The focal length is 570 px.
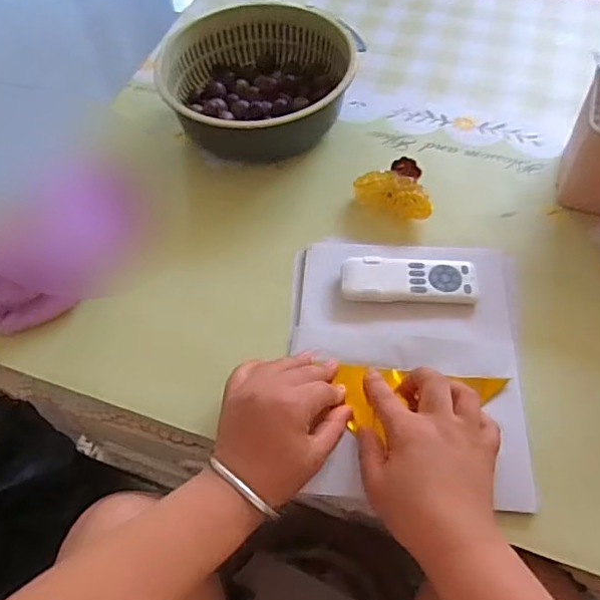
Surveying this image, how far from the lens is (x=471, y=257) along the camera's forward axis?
0.559 m

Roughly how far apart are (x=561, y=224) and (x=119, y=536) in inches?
19.48

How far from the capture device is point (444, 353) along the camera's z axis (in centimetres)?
50.7

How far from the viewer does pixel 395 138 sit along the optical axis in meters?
0.673

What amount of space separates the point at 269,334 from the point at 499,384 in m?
0.218

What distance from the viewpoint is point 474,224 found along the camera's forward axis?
1.980 ft

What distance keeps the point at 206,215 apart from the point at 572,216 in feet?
1.237

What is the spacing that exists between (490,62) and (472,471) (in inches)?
21.46

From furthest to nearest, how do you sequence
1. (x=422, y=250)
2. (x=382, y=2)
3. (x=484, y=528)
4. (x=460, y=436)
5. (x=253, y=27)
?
(x=382, y=2), (x=253, y=27), (x=422, y=250), (x=460, y=436), (x=484, y=528)

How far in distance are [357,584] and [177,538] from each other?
399 mm

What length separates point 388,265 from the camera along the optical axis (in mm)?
549

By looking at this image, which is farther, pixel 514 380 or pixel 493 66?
pixel 493 66

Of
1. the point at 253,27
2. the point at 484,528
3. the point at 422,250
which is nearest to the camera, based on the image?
the point at 484,528

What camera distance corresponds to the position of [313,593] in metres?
0.686

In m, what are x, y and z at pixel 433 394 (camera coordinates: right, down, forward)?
(0.102, 0.072, 0.439)

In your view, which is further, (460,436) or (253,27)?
(253,27)

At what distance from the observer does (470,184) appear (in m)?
0.635

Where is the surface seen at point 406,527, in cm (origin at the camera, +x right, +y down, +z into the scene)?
(7.1, 15.2, 38.7)

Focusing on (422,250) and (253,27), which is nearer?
(422,250)

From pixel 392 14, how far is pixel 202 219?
45.6 cm

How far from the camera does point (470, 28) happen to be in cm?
79.8

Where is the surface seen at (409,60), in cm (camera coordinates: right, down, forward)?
(14.2, -31.0, 74.2)

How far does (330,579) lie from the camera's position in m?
0.696
